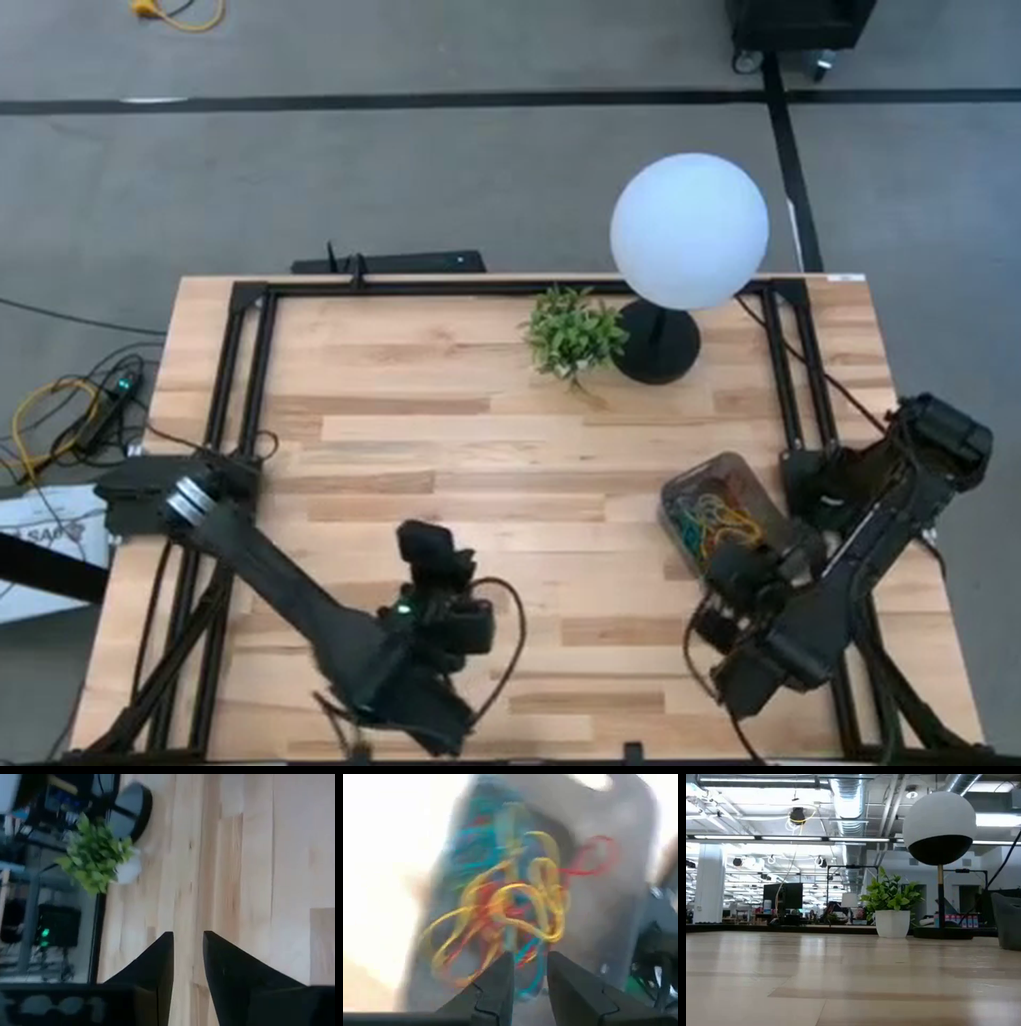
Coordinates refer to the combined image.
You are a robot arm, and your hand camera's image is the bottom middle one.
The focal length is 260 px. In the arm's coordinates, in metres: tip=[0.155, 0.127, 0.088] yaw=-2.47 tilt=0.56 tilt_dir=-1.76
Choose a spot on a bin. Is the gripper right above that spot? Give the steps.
Bin: at (612, 892)
Where the gripper would land: (461, 938)
Gap right in the image ≈ 0.171 m
Gap up in the image ≈ 0.045 m
Image right, in the arm's axes = (cos(yaw), sin(yaw)) = (cos(-2.47), sin(-2.47)) = (-0.783, -0.622)
Image up, in the arm's axes = (-sin(yaw), cos(yaw)) = (0.622, -0.783)
Move = gap right × image right + gap up × image up = 0.171 × (-0.783, -0.622) + 0.045 × (0.622, -0.783) = (-0.106, -0.142) m
Target = tip + move = (0.155, 0.127) + (-0.106, -0.142) = (0.049, -0.015) m
Length of the move = √((-0.106)² + (-0.142)²) = 0.177 m
Lined up (within 0.02 m)? 0.177 ≥ 0.02, so no
